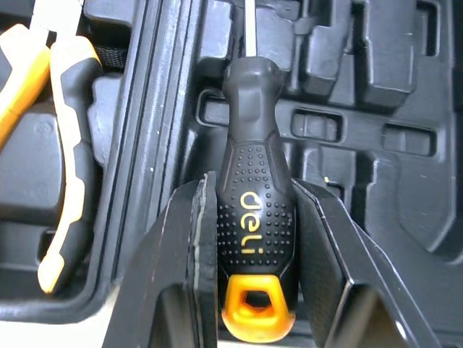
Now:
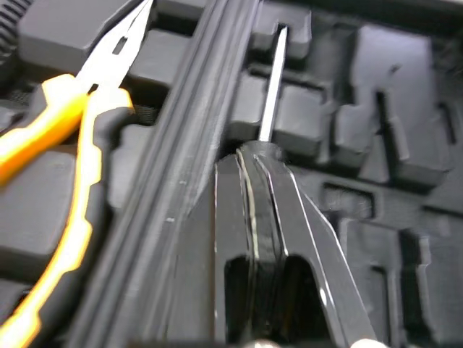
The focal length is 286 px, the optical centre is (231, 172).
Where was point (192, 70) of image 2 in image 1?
[151, 0]
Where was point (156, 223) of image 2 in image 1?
[140, 174]
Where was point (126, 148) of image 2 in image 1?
[100, 104]
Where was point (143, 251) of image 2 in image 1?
[133, 199]
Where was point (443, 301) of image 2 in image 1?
[385, 211]
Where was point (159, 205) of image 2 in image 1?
[140, 157]
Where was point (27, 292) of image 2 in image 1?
[50, 235]
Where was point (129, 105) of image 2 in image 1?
[93, 55]
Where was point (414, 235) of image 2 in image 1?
[370, 157]
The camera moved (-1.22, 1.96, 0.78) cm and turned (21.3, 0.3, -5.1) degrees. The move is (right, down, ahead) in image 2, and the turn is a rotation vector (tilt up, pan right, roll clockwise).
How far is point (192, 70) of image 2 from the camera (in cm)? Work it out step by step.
Same point in image 1: (151, 0)
Lens distortion: small
With the camera's turn undone = (151, 0) rotated by (-21.3, -0.3, 5.1) degrees = (169, 117)
Parallax in y = 117 - 70 = 47 px
Pixels from centre = 117 - 172 = -55 px
Depth = (focal length * move down - pixels from centre * move ahead) / parallax = (286 * 1.96 - (-55) * 0.78) / 47 = (560.56 - (-42.9)) / 47 = 603.46 / 47 = 12.8 cm
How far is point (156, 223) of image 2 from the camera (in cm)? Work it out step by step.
Same point in image 1: (140, 174)
Lens distortion: small
With the camera's turn undone = (140, 174) rotated by (-21.3, -0.3, 5.1) degrees = (127, 277)
Parallax in y = 277 - 223 = 54 px
Pixels from centre = 277 - 172 = 105 px
Depth = (focal length * move down - pixels from centre * move ahead) / parallax = (286 * 1.96 - 105 * 0.78) / 54 = (560.56 - 81.9) / 54 = 478.66 / 54 = 8.9 cm
